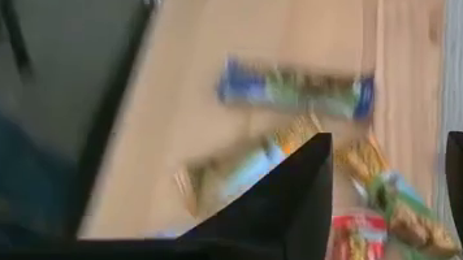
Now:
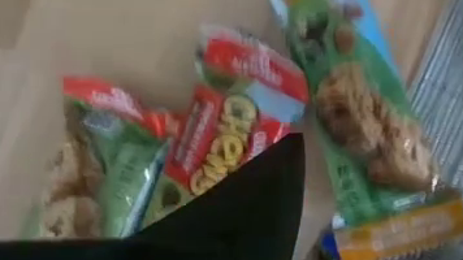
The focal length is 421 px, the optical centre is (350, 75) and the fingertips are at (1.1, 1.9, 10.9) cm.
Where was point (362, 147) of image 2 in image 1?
[420, 242]
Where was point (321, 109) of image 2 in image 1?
[395, 230]
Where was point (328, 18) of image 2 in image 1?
[384, 187]
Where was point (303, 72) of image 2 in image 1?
[381, 215]
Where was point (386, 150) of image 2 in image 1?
[430, 240]
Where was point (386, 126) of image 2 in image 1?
[427, 228]
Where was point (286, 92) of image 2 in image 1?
[376, 227]
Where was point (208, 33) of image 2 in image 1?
[334, 213]
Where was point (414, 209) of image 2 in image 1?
out of view
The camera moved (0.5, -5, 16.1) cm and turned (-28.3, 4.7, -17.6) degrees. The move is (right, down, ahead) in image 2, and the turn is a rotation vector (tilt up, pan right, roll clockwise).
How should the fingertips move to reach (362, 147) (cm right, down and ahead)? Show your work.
In image 1: (420, 242)
Lens distortion: small
Without the rotation = (420, 242) rotated by (28.3, -4.7, 17.6) degrees = (362, 35)
Disparity in y = 35 - 147 = -112 px
Pixels from centre = 35 - 75 = -40 px
Depth = (focal length * move down - pixels from centre * move ahead) / disparity = (421 * (-5) - (-40) * 16.1) / (-112) = (-2105 - (-644)) / (-112) = -1461 / (-112) = 13.0 cm
Right of the camera = (x - centre x) * depth / focal length = (362 - 350) * 13.0 / 421 = 0.4 cm
Down from the camera = (y - centre y) * depth / focal length = (147 - 75) * 13.0 / 421 = 2.2 cm
Offset = (right, down, depth) - fingertips = (0.4, 2.2, 13.0) - (1.1, 1.9, 10.9) = (-0.7, 0.3, 2.1) cm
Between the fingers? no
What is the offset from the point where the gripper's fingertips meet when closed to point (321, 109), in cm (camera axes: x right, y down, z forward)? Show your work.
In image 1: (395, 230)
Lens distortion: small
Without the rotation = (395, 230) rotated by (28.3, -4.7, 17.6) degrees = (344, 19)
Disparity in y = 19 - 109 = -90 px
Pixels from centre = 19 - 75 = -56 px
Depth = (focal length * move down - pixels from centre * move ahead) / disparity = (421 * (-5) - (-56) * 16.1) / (-90) = (-2105 - (-901.6)) / (-90) = -1203.4 / (-90) = 13.4 cm
Right of the camera = (x - centre x) * depth / focal length = (321 - 350) * 13.4 / 421 = -0.9 cm
Down from the camera = (y - centre y) * depth / focal length = (109 - 75) * 13.4 / 421 = 1.1 cm
Offset = (right, down, depth) - fingertips = (-0.9, 1.1, 13.4) - (1.1, 1.9, 10.9) = (-2.0, -0.8, 2.5) cm
Between the fingers? no
